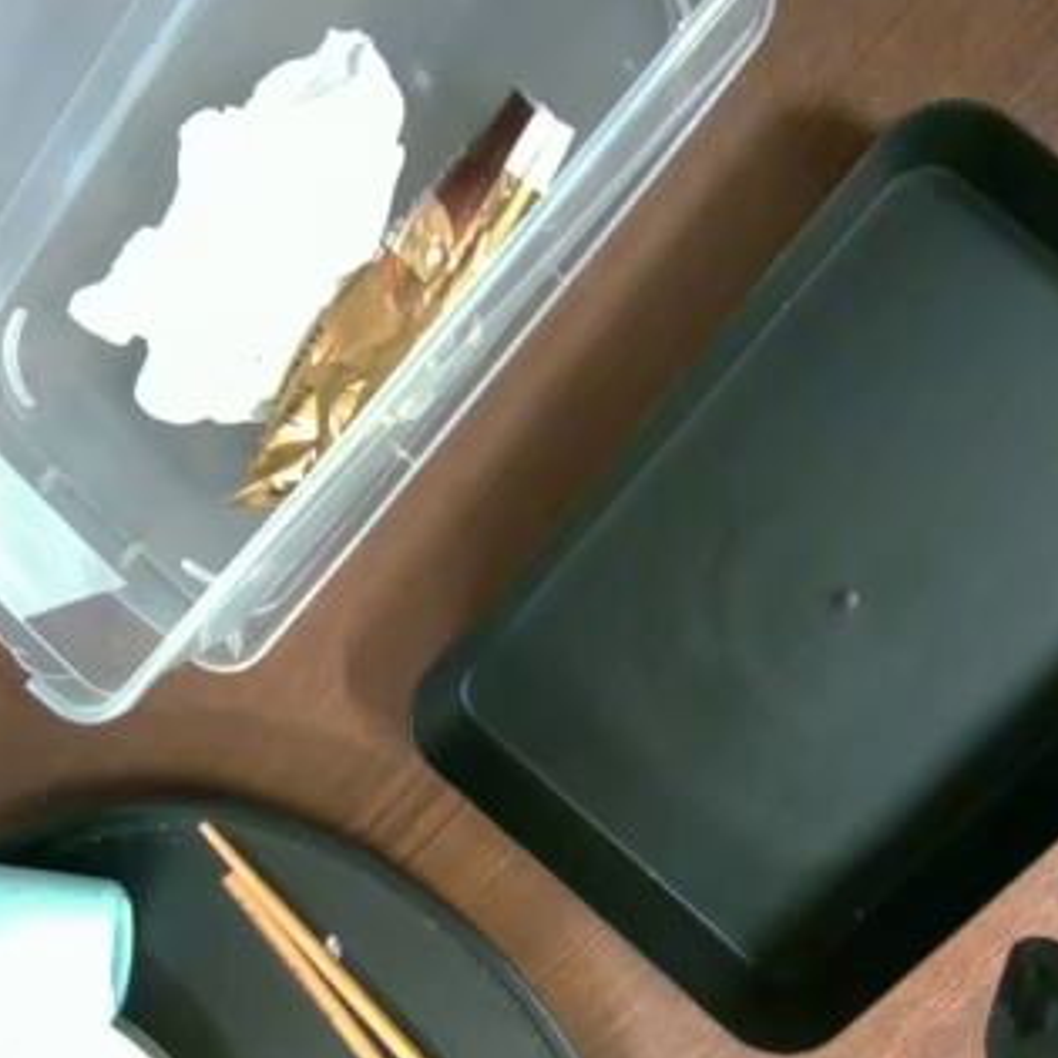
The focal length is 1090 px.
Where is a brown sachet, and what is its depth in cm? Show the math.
Pixel: (391, 303)
Edges: (253, 464), (551, 117)
Apparent span = √((551 - 253)² + (464 - 117)²) = 457 px
Physical span ≈ 15.4 cm
Distance from the camera = focal length × physical span / apparent span = 1090 × 15.4 / 457 = 36.7 cm
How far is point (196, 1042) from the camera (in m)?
0.476
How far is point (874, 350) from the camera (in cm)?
36.9
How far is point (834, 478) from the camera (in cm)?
37.9
